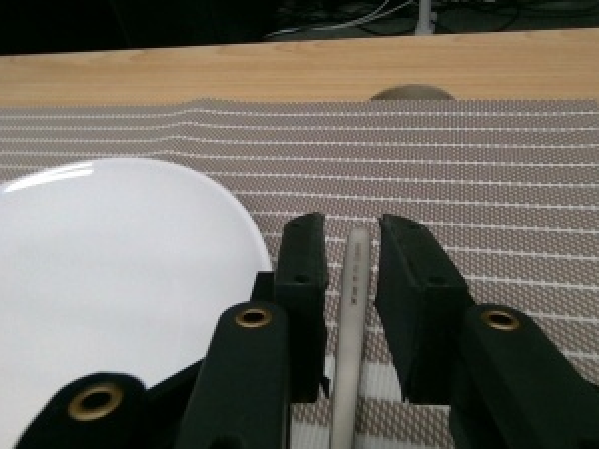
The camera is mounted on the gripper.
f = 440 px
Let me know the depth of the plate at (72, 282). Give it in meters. 0.185 m.
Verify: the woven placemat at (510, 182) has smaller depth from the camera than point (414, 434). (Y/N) N.
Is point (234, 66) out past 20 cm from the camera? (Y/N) Y.
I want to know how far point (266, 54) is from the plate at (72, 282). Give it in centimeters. 19.9 cm.
